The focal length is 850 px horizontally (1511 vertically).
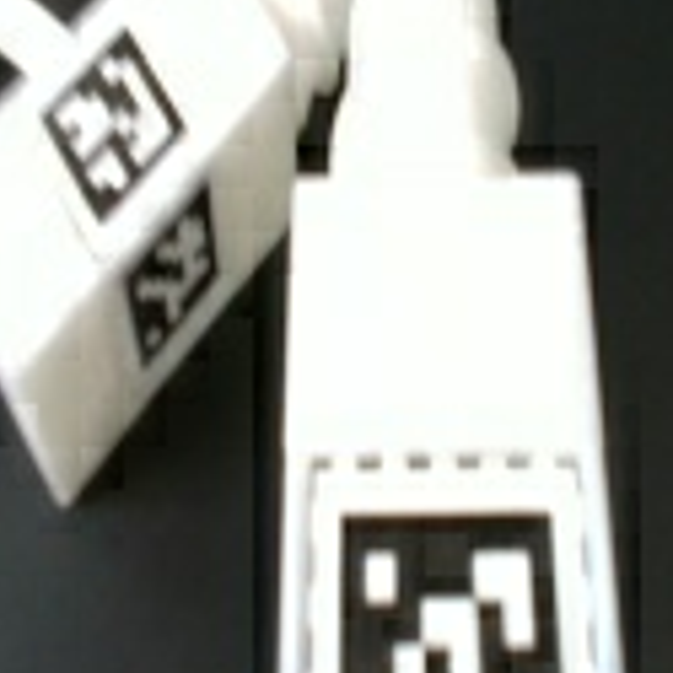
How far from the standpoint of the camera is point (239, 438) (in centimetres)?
18.0

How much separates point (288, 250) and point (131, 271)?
0.139 ft

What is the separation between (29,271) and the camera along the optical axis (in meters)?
0.16

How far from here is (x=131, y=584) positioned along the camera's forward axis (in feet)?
0.56

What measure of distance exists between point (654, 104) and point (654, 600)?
0.246ft

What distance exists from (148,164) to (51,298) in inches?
0.89

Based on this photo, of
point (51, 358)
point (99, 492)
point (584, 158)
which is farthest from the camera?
point (584, 158)

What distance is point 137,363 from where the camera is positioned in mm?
174

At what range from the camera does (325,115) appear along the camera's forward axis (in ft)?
0.67

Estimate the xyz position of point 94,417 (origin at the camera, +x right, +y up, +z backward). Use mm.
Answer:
(-47, -9, -169)

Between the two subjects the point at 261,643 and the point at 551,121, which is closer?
the point at 261,643

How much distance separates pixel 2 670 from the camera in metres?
0.17

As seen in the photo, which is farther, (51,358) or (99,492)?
(99,492)

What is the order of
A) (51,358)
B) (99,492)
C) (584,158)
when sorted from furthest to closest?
1. (584,158)
2. (99,492)
3. (51,358)

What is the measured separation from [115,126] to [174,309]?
0.078 feet

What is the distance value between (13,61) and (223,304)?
6.4 centimetres

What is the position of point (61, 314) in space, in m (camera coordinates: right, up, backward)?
(-0.048, 0.002, -0.153)

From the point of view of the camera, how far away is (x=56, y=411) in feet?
0.53

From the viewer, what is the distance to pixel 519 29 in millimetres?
216

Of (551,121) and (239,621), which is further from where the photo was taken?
(551,121)

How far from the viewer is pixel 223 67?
0.559 feet

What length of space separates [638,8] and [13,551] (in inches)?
6.54

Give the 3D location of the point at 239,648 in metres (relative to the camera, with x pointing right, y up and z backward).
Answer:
(-0.019, -0.034, -0.167)
